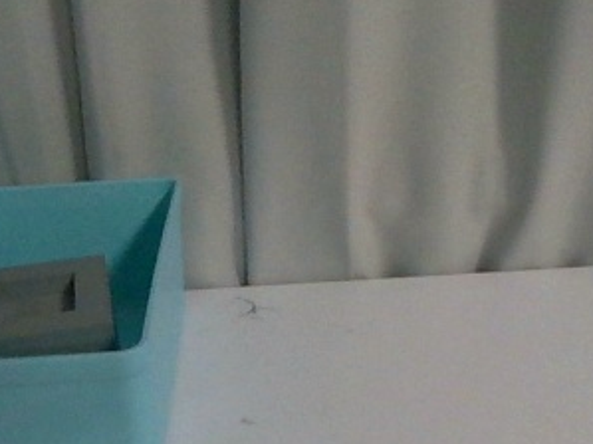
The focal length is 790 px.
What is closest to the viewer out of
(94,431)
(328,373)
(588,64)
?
(94,431)

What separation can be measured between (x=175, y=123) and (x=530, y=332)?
297 mm

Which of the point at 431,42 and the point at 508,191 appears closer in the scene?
the point at 431,42

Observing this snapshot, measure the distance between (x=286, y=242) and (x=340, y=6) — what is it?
185mm

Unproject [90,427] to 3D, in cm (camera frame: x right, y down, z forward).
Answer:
(-10.5, 10.4, 39.4)

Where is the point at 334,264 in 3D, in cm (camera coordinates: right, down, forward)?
(3.0, 3.5, 63.7)

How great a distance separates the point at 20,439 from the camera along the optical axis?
39.5 centimetres

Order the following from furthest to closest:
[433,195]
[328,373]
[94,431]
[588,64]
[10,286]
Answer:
1. [433,195]
2. [588,64]
3. [328,373]
4. [10,286]
5. [94,431]

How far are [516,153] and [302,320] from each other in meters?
0.208

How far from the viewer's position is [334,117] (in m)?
0.569

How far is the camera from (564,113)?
0.585m

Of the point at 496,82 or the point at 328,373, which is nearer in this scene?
the point at 328,373

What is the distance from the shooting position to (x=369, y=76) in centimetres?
56.4

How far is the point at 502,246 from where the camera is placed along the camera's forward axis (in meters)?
0.646

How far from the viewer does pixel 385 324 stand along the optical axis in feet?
1.906

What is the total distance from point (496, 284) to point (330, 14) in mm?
248

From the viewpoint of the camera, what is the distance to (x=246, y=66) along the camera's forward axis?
56.0 cm

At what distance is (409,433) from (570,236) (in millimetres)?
261

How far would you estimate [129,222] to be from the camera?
0.591 metres

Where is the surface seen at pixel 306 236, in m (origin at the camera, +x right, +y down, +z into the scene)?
(0.008, 0.013, 0.623)

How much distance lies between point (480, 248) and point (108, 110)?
1.028 feet

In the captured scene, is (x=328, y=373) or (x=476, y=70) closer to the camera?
(x=328, y=373)

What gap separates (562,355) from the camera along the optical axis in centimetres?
53.6
